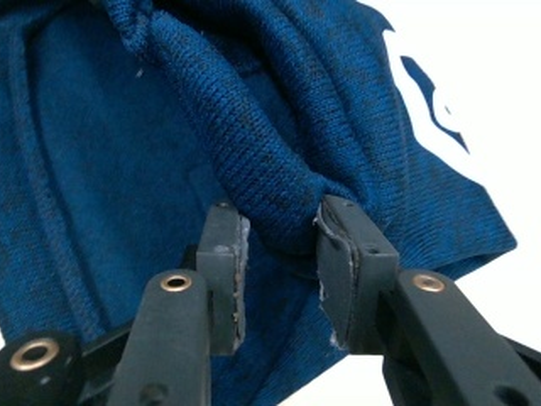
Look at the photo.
distance from the surface at (164, 124) to the surface at (191, 63) is roughly 3.1 inches
Seen from the camera, the surface at (191, 63) lies at a depth of 3.8 inches.
Straight-line distance, the surface at (369, 383) to the surface at (193, 276): 4.2 inches.
Measured from the camera, the surface at (345, 76) is 4.4 inches away.
Measured in 3D, the distance from the surface at (345, 76) to the surface at (492, 17) is 7.1 inches.
